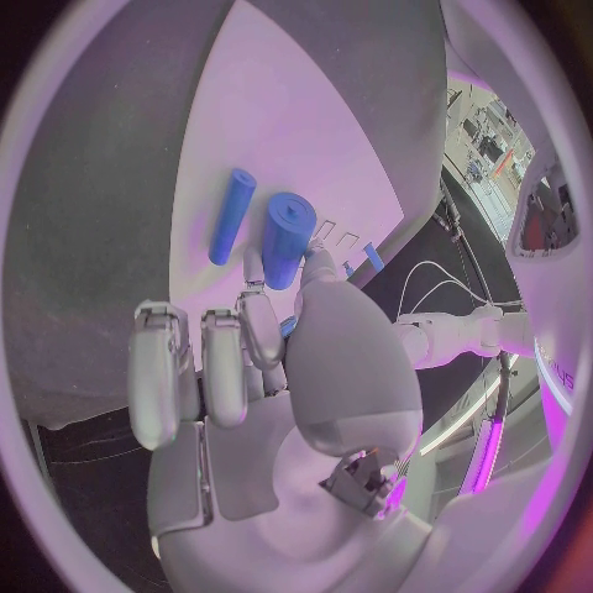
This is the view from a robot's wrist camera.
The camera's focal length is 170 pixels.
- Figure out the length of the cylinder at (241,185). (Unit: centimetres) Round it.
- Roughly 5 centimetres
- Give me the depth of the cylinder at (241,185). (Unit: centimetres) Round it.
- Roughly 7 centimetres
